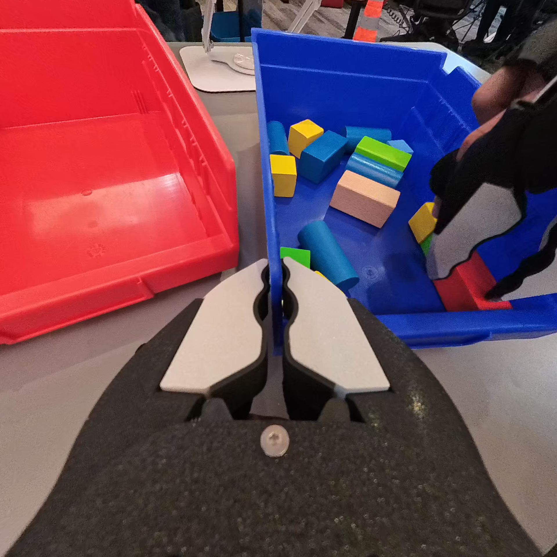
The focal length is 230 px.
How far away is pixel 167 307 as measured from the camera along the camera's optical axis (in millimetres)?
186

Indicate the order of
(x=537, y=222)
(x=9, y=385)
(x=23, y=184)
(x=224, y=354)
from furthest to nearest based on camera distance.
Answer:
(x=23, y=184) → (x=537, y=222) → (x=9, y=385) → (x=224, y=354)

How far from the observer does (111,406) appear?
0.193ft

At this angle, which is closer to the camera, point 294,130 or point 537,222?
point 537,222

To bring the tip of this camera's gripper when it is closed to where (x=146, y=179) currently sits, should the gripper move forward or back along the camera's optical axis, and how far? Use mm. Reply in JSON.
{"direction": "forward", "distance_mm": 107}

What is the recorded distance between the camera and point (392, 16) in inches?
118.98

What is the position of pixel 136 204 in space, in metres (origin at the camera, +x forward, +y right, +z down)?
(0.231, -0.141, -0.073)

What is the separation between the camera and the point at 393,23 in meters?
3.00

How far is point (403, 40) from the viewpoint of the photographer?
2267 mm

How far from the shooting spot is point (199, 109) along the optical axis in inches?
5.67

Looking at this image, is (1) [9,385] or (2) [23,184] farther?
(2) [23,184]

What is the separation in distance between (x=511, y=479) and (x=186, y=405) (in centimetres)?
22.3

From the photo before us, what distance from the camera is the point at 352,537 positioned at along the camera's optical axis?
3.8 cm

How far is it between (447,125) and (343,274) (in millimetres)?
210

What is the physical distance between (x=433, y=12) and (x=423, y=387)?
3.23 m

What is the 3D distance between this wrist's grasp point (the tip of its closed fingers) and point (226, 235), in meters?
0.04

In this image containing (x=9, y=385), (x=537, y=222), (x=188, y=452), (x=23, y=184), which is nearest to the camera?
(x=188, y=452)

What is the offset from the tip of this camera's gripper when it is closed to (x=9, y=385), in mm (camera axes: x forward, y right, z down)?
(6, -171, 78)

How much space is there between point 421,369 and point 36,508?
20.2 cm

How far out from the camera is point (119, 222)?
0.22 metres

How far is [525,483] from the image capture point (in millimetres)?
153

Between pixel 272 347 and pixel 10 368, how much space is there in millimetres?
173

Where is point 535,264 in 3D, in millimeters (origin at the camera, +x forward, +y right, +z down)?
(147, 162, -9)

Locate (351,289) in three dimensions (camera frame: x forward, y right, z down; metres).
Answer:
(0.209, 0.065, 0.009)

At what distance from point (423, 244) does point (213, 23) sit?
219.7cm

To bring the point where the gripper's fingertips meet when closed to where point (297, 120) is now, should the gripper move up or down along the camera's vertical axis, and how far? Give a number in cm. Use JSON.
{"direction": "up", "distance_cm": 18.7}

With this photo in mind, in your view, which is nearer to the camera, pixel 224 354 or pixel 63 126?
pixel 224 354
